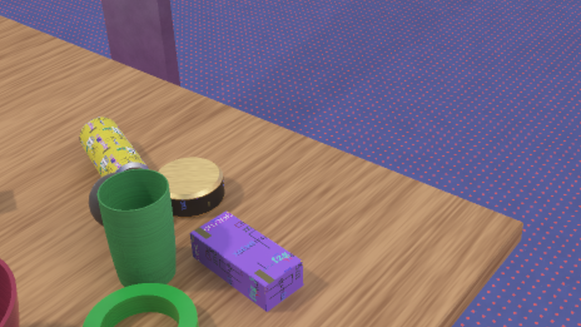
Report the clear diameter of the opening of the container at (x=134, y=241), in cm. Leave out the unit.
6.9

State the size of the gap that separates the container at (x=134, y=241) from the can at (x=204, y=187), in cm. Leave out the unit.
5.7

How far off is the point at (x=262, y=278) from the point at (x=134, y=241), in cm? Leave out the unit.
13.3

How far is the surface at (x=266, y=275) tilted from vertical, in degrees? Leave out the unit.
89

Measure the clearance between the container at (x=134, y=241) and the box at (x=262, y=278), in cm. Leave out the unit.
1.8

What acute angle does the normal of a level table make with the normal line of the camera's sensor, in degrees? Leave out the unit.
55

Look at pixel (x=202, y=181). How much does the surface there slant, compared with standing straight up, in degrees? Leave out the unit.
90

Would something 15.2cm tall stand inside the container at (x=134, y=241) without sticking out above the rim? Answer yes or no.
no

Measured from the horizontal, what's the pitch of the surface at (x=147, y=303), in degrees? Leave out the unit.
90

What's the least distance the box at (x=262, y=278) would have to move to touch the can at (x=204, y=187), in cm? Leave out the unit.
4.6

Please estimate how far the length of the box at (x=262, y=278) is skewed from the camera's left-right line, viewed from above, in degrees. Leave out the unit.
46

